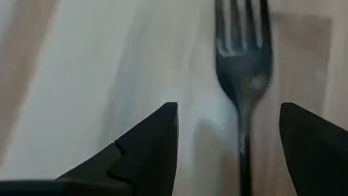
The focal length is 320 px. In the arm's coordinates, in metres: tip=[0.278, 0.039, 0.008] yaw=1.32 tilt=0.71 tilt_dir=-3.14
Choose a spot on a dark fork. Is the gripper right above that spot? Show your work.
Dark fork: at (242, 59)
Going straight down, the gripper lands at: (237, 125)
Error right in the picture ≈ 0.003 m
Error up in the picture ≈ 0.029 m
Picture right, in the arm's axes = (cos(yaw), sin(yaw)) = (cos(1.32), sin(1.32)) = (0.248, 0.969)
Picture up, in the arm's axes = (-sin(yaw), cos(yaw)) = (-0.969, 0.248)
Move = error right × picture right + error up × picture up = 0.003 × (0.248, 0.969) + 0.029 × (-0.969, 0.248) = (-0.027, 0.010) m
Goal = tip + move = (0.278, 0.039) + (-0.027, 0.010) = (0.251, 0.049) m
Length of the move = √((-0.027)² + 0.010²) = 0.029 m
Lined up (within 0.02 m)? 0.029 ≥ 0.02, so no
